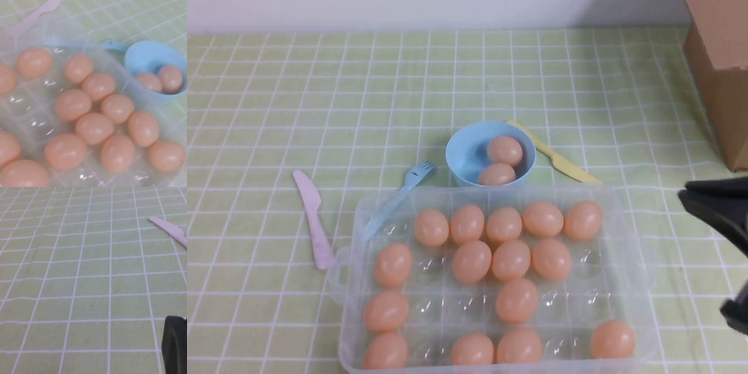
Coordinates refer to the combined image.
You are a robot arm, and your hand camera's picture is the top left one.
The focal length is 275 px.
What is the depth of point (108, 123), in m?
0.384
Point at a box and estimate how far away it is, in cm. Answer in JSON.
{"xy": [26, 113], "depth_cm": 39.0}
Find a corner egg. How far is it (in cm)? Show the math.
Position in the image: (165, 155)
Endpoints: (147, 156), (186, 156)
Span in the image = 186 − 147 = 39 px
Real span ≈ 5.3 cm
Distance = focal length × real span / span in the image = 275 × 5.3 / 39 = 37.4 cm
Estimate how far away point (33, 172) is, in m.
0.311
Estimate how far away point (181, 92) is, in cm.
45.0
